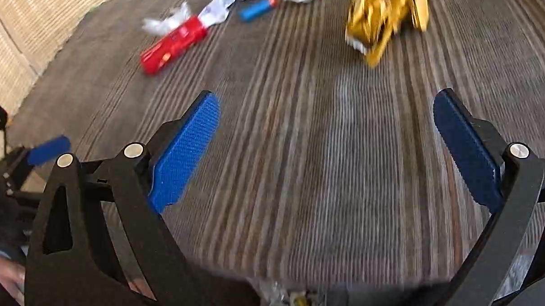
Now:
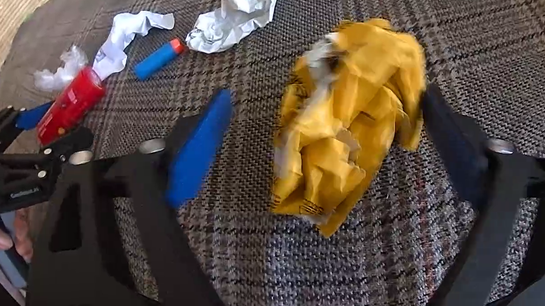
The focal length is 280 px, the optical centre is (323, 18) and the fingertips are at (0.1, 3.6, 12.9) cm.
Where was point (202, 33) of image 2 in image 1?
out of view
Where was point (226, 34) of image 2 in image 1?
out of view
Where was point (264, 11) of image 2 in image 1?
out of view
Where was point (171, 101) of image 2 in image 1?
[269, 29]
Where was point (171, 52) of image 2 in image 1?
[268, 5]
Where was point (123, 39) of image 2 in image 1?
[226, 1]
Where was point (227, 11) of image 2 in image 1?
out of view
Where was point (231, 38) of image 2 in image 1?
out of view
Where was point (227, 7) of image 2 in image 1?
out of view
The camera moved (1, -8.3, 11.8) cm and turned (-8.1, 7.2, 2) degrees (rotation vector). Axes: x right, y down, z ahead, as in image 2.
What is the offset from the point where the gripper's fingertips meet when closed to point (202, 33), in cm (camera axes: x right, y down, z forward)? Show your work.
Same point in image 1: out of view, so can't triangulate
Estimated depth: about 18.7 cm
Right of the camera: about -8.7 cm
Down from the camera: about 1.1 cm
From the fingertips = (right, down, depth) - fingertips = (-8.7, 1.1, 18.7) - (0.1, 3.6, 12.9) = (-8.8, -2.5, 5.8) cm
Is that point where the fingertips would close? no
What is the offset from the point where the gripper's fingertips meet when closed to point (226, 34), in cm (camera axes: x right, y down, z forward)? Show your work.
Same point in image 1: out of view, so can't triangulate
Estimated depth: about 18.6 cm
Right of the camera: about -6.8 cm
Down from the camera: about 1.1 cm
From the fingertips = (right, down, depth) - fingertips = (-6.8, 1.1, 18.6) - (0.1, 3.6, 12.9) = (-6.9, -2.5, 5.7) cm
Is that point where the fingertips would close? no
